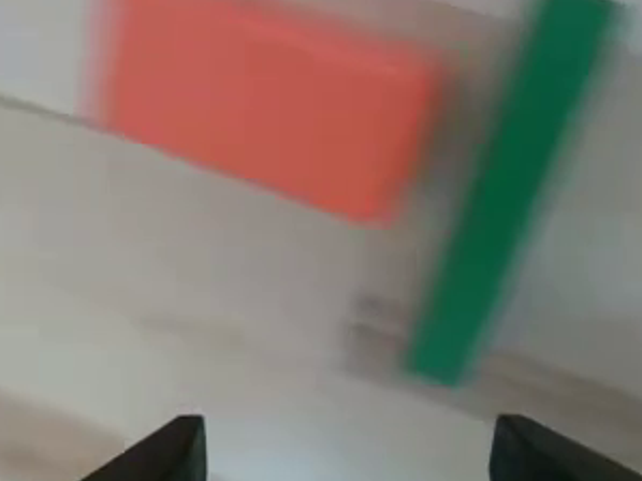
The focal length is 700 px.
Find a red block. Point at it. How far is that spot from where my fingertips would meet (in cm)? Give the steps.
Where the fingertips would meet: at (356, 449), depth ≈ 10.9 cm
Red block: at (263, 86), depth ≈ 11.9 cm
Forward = object depth − fingertip depth = 11.9 − 10.9 = 1.0 cm
Right of the fingertips ≈ -1.5 cm
Down from the fingertips ≈ -6.0 cm
Total distance = √(forward² + right² + down²) = √(1.0² + (-1.5)² + (-6.0)²) = 6.3 cm
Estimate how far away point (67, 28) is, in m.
0.16
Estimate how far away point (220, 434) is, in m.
0.20
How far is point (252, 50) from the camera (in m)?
0.12
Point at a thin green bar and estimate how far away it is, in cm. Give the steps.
Pixel: (512, 181)
Edges: (475, 173), (542, 198)
Span in the image = √((542 − 475)² + (198 − 173)²) = 72 px
Actual span ≈ 1.2 cm
Distance = focal length × actual span ÷ span in the image = 700 × 1.2 ÷ 72 = 11.7 cm
